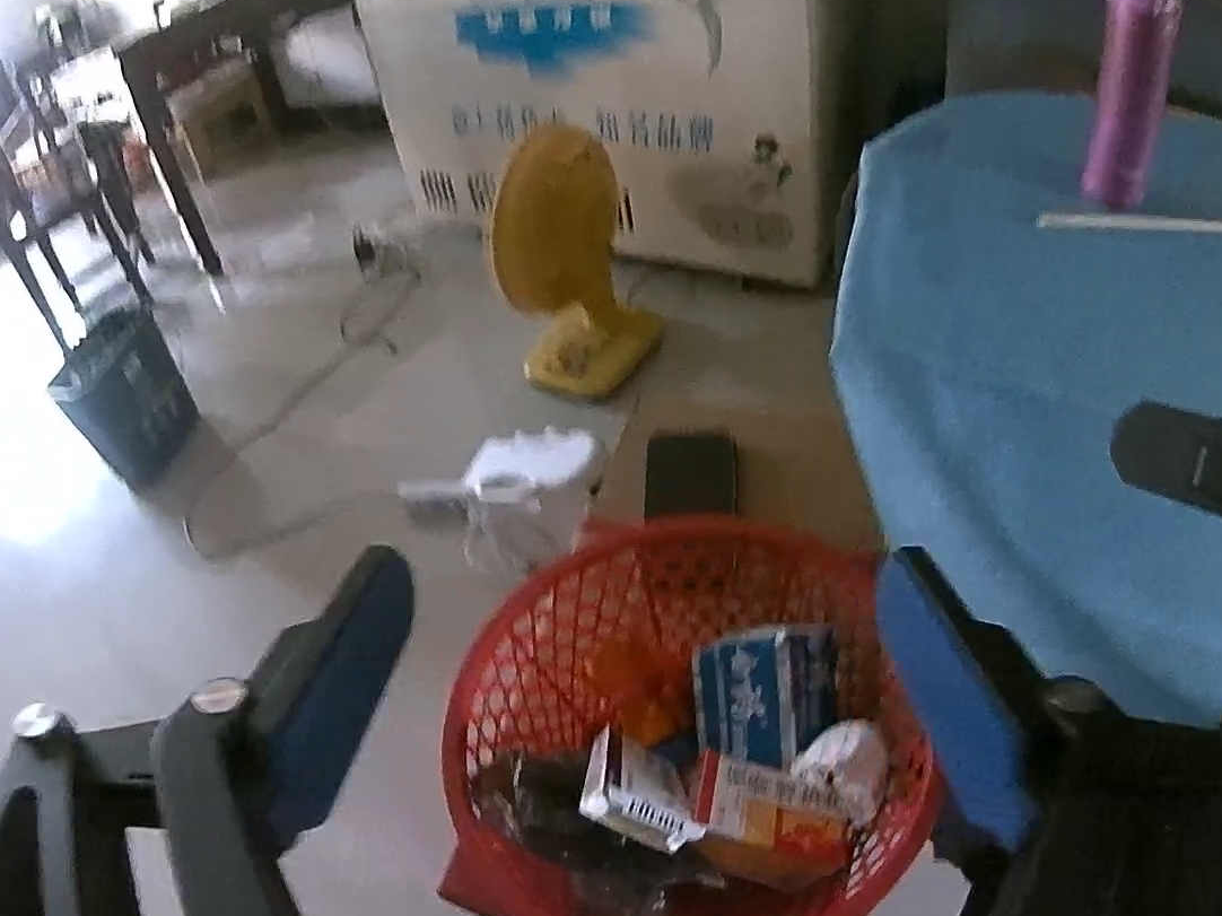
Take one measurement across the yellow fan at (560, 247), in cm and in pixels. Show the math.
Actual size ≈ 45.8 cm
Endpoints: (526, 139), (608, 394)
Size in pixels = sqrt((608 - 526)^2 + (394 - 139)^2) = 268 px
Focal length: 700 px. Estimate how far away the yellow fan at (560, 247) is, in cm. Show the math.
Depth = focal length * actual size / size in pixels = 700 * 45.8 / 268 = 119.6 cm
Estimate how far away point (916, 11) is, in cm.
134.7
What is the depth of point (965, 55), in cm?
84.0
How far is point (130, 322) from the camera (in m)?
1.155
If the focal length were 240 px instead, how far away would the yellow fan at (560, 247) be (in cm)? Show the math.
Depth = focal length * actual size / size in pixels = 240 * 45.8 / 268 = 41.0 cm
